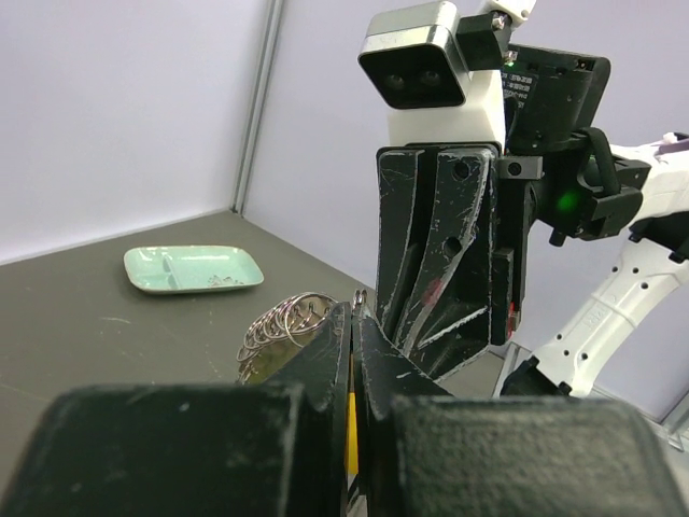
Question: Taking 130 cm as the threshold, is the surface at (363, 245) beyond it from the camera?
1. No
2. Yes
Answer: 1. No

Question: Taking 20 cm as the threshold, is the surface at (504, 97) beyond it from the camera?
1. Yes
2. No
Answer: 1. Yes

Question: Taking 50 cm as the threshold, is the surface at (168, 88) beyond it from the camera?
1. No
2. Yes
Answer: 2. Yes

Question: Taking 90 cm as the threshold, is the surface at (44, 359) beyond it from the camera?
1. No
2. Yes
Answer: 1. No

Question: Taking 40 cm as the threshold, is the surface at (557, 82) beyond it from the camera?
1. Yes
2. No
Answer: 2. No

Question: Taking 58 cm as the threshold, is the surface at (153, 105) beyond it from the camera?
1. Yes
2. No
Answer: 1. Yes

